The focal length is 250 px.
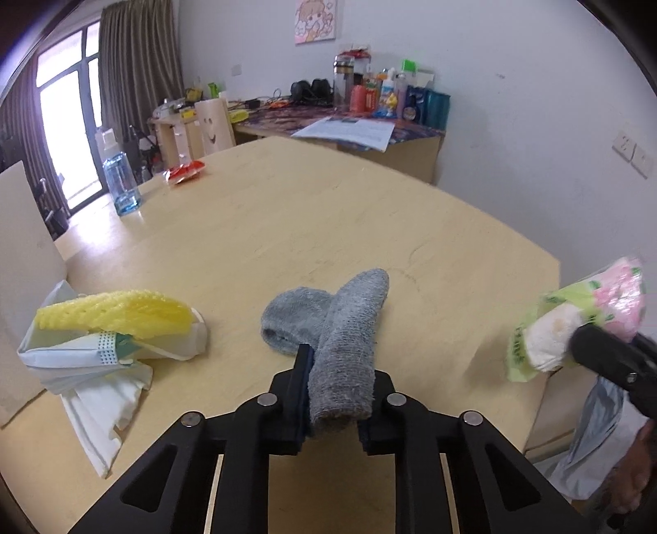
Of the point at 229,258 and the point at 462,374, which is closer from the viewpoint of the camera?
the point at 462,374

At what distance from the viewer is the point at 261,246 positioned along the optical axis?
0.209 m

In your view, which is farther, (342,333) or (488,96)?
(488,96)

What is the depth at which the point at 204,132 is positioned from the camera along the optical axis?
795 mm

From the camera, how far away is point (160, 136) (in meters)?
1.647

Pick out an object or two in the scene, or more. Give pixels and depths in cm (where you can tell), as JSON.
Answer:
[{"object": "grey sock", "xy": [328, 328]}, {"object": "wooden table", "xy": [328, 213], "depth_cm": 24.6}, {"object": "red packet", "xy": [184, 171], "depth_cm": 30.1}, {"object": "spray bottle", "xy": [119, 180]}, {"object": "yellow foam net", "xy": [115, 314]}, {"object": "cluttered desk", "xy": [369, 119], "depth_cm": 65.3}]

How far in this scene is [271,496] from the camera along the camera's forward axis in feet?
0.283

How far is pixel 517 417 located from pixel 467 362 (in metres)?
0.053

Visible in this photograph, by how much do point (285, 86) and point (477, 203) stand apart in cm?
121.3

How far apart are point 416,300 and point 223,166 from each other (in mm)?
359

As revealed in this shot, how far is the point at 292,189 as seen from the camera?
0.286 m

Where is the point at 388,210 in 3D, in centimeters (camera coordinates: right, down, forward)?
(6.2, -8.1, 25.8)

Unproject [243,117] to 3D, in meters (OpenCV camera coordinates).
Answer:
(-0.281, -0.546, 0.653)

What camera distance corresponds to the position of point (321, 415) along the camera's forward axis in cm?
7.2

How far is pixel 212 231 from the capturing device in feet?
0.734

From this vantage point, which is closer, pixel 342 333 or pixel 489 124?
pixel 342 333

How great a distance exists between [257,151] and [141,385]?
419mm

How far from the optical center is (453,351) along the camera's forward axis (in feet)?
0.475
